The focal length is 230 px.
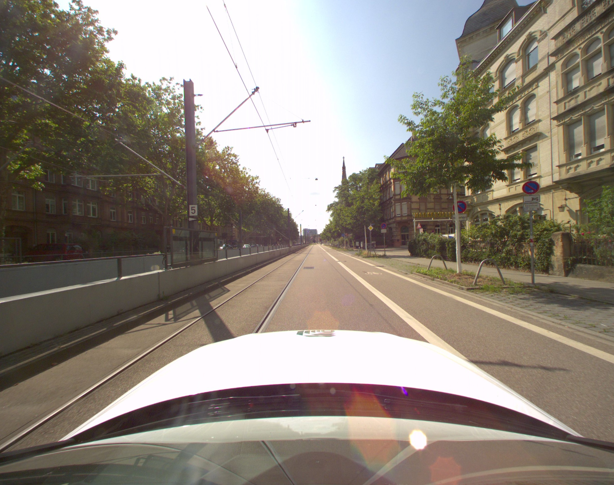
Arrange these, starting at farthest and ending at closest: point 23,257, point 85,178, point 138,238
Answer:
point 138,238 > point 23,257 > point 85,178

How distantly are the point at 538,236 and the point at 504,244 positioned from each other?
186cm

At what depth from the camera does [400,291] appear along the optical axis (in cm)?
702

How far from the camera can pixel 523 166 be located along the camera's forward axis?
7338mm

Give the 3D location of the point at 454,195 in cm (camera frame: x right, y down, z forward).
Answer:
(567, -178, 873)

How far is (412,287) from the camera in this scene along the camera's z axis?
302 inches

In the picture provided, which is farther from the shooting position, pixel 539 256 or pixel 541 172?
pixel 541 172

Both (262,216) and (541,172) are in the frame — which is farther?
(262,216)

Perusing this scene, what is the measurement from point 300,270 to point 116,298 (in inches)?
340

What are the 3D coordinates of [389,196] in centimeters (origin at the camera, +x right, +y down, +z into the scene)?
(1600, -866, 4408)

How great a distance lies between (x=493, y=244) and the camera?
11.5 meters

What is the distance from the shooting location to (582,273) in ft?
24.1

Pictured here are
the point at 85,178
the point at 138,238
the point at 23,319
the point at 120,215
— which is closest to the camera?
the point at 23,319

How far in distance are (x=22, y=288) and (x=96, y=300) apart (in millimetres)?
9478

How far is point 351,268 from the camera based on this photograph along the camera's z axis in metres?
13.7

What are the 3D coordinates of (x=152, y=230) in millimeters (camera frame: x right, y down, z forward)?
(-25015, -1925, 38465)

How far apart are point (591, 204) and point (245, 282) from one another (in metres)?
18.8

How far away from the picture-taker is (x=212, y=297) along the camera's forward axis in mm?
6789

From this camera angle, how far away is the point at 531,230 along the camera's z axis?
9.24 metres

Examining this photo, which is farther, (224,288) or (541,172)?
(541,172)

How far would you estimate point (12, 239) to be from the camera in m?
9.73

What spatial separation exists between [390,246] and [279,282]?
38857 millimetres

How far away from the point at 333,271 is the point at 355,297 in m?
5.94
